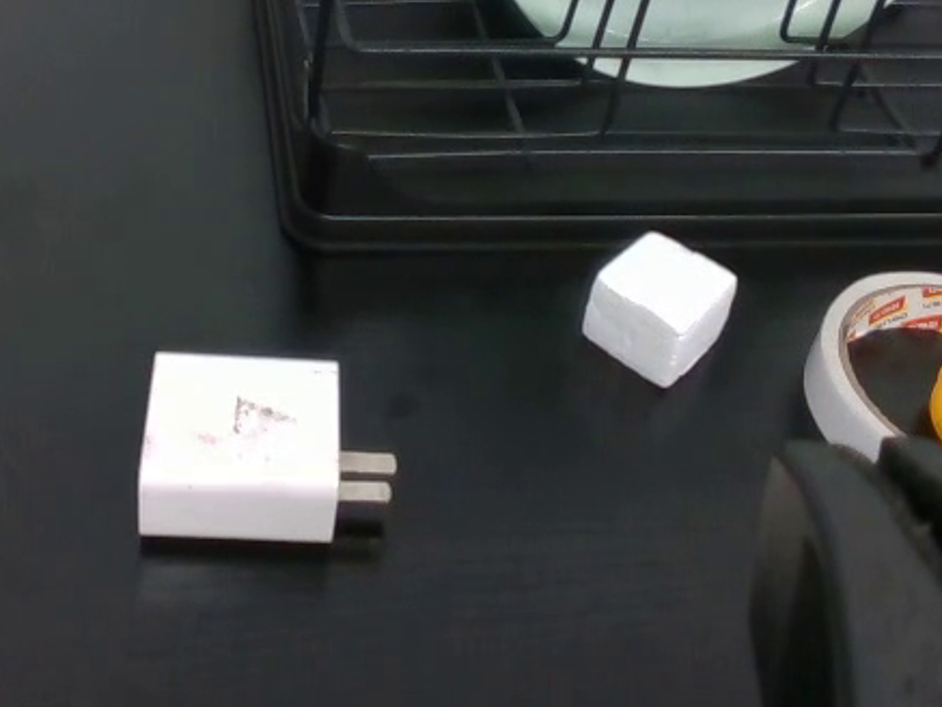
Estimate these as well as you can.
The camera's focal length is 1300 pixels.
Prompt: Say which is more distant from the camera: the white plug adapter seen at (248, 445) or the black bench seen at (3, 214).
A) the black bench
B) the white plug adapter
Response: A)

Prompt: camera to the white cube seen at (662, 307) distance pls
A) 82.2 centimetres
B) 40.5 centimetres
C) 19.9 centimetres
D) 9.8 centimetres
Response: B)

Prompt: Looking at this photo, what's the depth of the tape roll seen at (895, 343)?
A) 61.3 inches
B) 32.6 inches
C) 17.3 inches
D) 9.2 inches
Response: C)

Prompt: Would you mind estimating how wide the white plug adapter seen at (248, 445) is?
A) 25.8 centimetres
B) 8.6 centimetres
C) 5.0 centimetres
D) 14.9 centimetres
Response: C)

